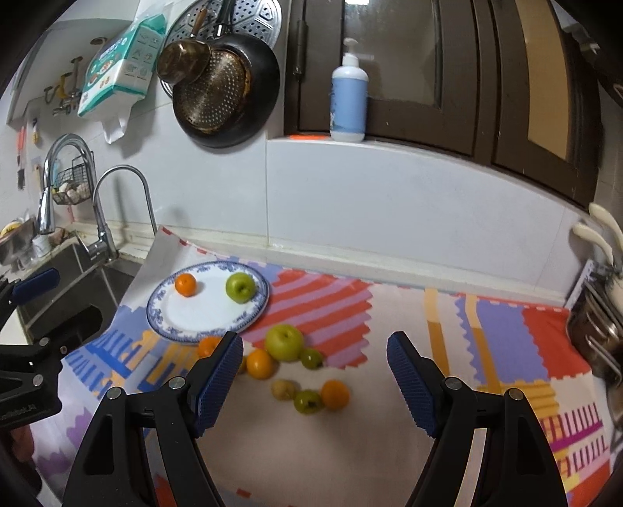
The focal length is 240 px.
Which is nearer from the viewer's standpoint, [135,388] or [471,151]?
[135,388]

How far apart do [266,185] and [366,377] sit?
35.1cm

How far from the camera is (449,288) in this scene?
402 millimetres

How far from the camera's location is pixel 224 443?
0.19 metres

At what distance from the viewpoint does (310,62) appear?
1.070 feet

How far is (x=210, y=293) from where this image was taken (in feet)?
1.31

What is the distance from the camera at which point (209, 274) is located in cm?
44.2

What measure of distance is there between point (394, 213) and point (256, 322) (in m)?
0.28

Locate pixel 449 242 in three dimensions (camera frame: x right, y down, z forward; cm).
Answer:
(23.7, -4.5, 37.7)

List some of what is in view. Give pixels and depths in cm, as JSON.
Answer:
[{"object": "plate", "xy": [183, 312], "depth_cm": 35.1}]

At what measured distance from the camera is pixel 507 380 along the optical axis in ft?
0.80

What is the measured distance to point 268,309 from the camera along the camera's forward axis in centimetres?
37.6

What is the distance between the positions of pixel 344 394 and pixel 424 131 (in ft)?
1.42

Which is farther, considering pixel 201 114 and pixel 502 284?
pixel 502 284

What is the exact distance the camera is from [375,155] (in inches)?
13.25

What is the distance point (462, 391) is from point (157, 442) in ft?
0.95

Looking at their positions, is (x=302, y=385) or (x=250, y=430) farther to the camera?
(x=302, y=385)

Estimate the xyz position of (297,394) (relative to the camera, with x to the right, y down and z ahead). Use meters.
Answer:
(-0.020, 0.144, 0.249)
